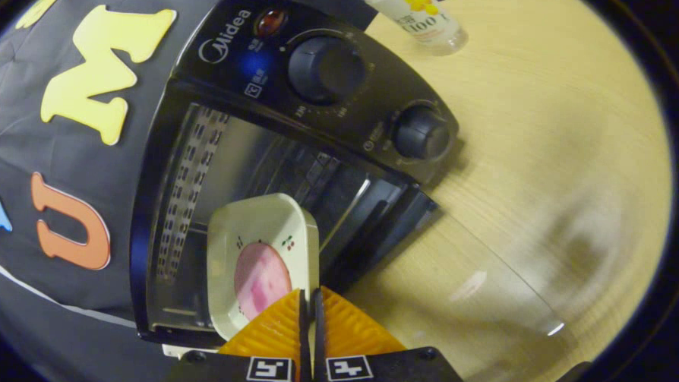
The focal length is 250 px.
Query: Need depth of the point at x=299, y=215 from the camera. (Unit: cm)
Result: About 14.4 cm
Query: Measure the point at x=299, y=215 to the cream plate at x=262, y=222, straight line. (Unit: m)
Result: About 0.041 m
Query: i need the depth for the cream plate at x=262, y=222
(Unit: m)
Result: About 0.169 m
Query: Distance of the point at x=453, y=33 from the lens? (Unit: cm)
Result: About 16.5 cm
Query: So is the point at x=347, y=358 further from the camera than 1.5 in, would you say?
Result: Yes
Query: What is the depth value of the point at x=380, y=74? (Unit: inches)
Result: About 3.8 in
